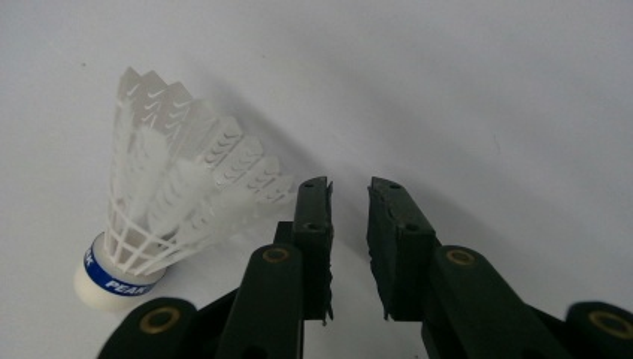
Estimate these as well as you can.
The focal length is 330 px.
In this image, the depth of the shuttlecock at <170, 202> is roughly 8 centimeters.
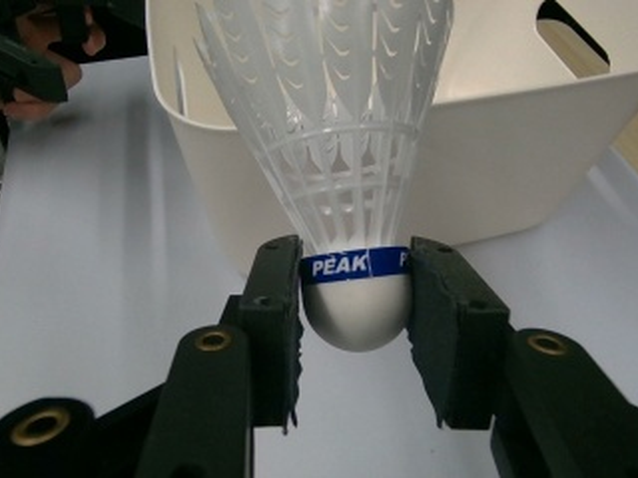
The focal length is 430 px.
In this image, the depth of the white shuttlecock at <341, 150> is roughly 9 centimeters.
